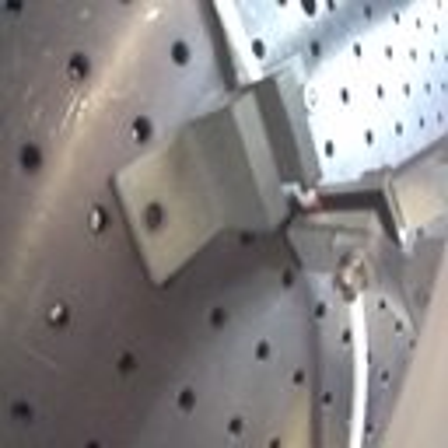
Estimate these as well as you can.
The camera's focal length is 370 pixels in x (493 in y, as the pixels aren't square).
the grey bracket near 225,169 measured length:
5.8 cm
